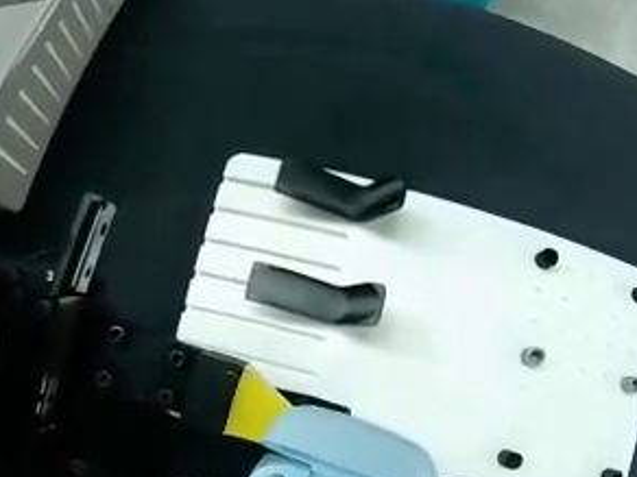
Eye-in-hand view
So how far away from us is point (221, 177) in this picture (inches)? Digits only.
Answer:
11.1
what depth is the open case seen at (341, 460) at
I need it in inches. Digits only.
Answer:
4.1
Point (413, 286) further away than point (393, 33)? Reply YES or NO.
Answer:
NO
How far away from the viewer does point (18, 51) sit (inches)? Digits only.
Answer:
8.7
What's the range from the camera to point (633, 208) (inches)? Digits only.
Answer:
11.2
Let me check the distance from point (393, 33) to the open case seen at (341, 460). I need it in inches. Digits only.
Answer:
12.1
